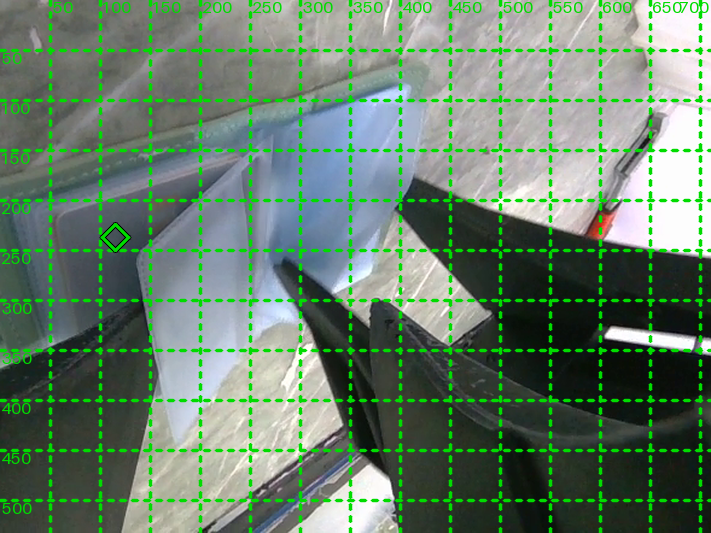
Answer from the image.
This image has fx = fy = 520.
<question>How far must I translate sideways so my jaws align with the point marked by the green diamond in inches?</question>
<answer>left by 1.5</answer>
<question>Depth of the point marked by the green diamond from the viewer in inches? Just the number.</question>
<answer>5.3</answer>
